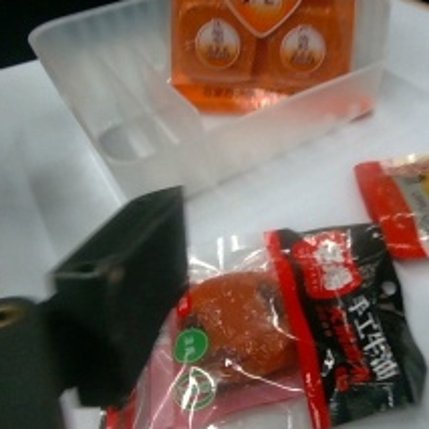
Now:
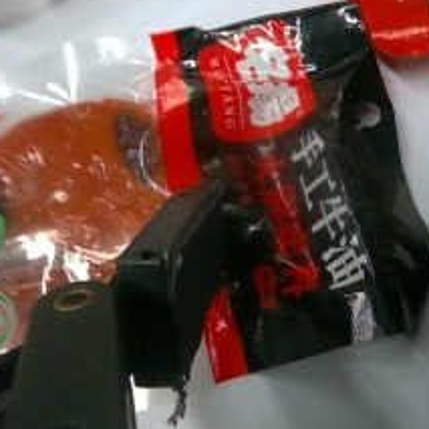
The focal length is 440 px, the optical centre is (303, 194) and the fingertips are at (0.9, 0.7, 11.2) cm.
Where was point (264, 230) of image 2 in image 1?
[337, 348]
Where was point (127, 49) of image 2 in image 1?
[252, 241]
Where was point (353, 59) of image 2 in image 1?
[378, 255]
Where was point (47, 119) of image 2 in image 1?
[219, 281]
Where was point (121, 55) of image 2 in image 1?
[249, 244]
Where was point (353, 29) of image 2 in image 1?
[377, 239]
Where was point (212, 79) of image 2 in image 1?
[303, 262]
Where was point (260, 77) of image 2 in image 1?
[327, 261]
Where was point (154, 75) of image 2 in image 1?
[269, 257]
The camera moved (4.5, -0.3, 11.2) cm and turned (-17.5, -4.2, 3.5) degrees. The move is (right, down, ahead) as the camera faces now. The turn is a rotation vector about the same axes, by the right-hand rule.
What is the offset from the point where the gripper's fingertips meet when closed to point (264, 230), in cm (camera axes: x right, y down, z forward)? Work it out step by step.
Match in image 1: (337, 348)
Lens distortion: small
Without the rotation = (337, 348) rotated by (17.5, 4.2, -3.5) degrees = (372, 205)
Parallax in x = 372 − 264 = 108 px
Pixels from centre = 372 − 303 = 69 px
Depth = (focal length × move right − pixels from centre × move ahead) ÷ parallax = (440 × 4.5 − 69 × 11.2) ÷ 108 = (1980 − 772.8) ÷ 108 = 1207.2 ÷ 108 = 11.2 cm
Right of the camera = (x − centre x) × depth ÷ focal length = (264 − 303) × 11.2 ÷ 440 = -1.0 cm
Down from the camera = (y − centre y) × depth ÷ focal length = (230 − 194) × 11.2 ÷ 440 = 0.9 cm
Offset = (right, down, depth) − fingertips = (-1.0, 0.9, 11.2) − (0.9, 0.7, 11.2) = (-1.9, 0.2, 0.0) cm
Would the fingertips close on that exact spot? yes
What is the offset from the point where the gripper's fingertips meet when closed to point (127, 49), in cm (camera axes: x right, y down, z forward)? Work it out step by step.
Match in image 1: (252, 241)
Lens distortion: small
Without the rotation = (252, 241) rotated by (17.5, 4.2, -3.5) degrees = (283, 107)
Parallax in x = 283 − 127 = 156 px
Pixels from centre = 283 − 303 = -20 px
Depth = (focal length × move right − pixels from centre × move ahead) ÷ parallax = (440 × 4.5 − (-20) × 11.2) ÷ 156 = (1980 − (-224)) ÷ 156 = 2204 ÷ 156 = 14.1 cm
Right of the camera = (x − centre x) × depth ÷ focal length = (127 − 303) × 14.1 ÷ 440 = -5.6 cm
Down from the camera = (y − centre y) × depth ÷ focal length = (49 − 194) × 14.1 ÷ 440 = -4.6 cm
Offset = (right, down, depth) − fingertips = (-5.6, -4.6, 14.1) − (0.9, 0.7, 11.2) = (-6.5, -5.3, 2.9) cm
Would the fingertips close on that exact spot? no
